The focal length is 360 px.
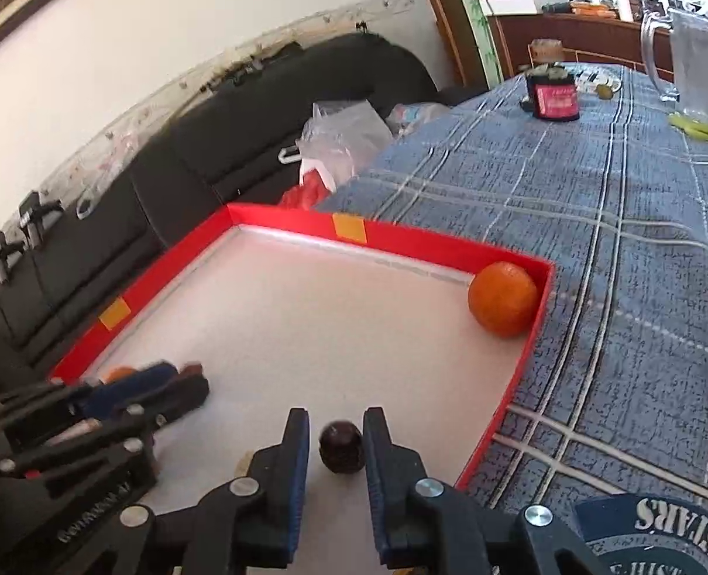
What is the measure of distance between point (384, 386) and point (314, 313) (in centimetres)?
6.6

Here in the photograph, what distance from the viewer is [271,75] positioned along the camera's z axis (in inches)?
37.96

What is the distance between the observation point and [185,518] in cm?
6.4

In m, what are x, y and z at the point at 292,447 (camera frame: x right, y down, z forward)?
(-0.017, 0.044, 0.092)

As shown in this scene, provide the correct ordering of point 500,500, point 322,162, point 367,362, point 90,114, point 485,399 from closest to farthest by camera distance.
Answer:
point 500,500 < point 485,399 < point 367,362 < point 322,162 < point 90,114

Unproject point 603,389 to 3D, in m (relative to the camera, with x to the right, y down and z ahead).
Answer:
(0.108, 0.039, 0.123)

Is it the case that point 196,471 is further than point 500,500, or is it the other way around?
point 196,471

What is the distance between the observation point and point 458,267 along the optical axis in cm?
18.8

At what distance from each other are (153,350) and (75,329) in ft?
2.965

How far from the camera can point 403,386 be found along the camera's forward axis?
15.5cm

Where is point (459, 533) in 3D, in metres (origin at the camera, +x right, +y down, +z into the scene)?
(0.022, 0.049, 0.058)

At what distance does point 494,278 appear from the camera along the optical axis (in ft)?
0.489

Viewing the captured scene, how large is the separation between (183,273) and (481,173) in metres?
0.258

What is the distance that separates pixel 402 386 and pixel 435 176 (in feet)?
0.647

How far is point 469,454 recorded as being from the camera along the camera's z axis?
0.124 metres

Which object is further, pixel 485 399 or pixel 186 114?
pixel 186 114

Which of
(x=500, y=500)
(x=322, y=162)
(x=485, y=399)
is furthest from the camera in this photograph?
(x=322, y=162)

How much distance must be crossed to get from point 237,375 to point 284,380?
31 millimetres

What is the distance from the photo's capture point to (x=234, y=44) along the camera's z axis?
3.292ft

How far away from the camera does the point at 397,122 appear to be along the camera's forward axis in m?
0.923

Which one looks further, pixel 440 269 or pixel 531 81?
pixel 531 81

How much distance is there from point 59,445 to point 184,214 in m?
0.928

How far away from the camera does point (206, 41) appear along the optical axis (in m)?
0.949
